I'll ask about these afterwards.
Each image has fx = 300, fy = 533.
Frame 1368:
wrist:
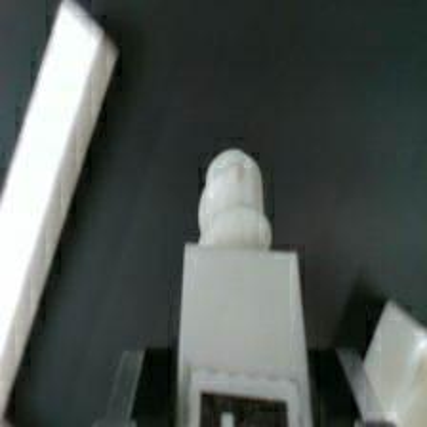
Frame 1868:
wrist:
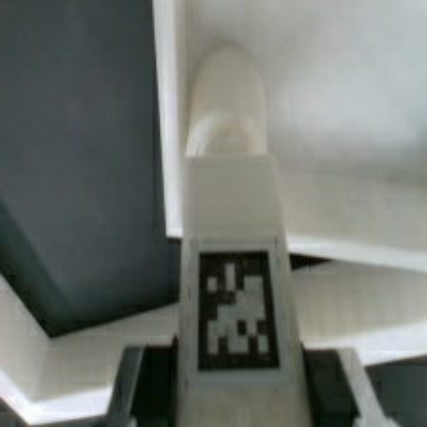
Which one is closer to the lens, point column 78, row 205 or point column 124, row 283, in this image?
point column 78, row 205
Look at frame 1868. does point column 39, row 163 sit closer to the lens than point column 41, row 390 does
yes
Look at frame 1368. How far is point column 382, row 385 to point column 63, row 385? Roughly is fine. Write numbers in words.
eight inches
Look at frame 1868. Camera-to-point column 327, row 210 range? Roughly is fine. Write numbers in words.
six inches
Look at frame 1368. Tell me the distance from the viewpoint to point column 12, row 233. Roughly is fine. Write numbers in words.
six inches
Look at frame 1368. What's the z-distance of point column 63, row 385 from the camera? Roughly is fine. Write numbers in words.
seven inches
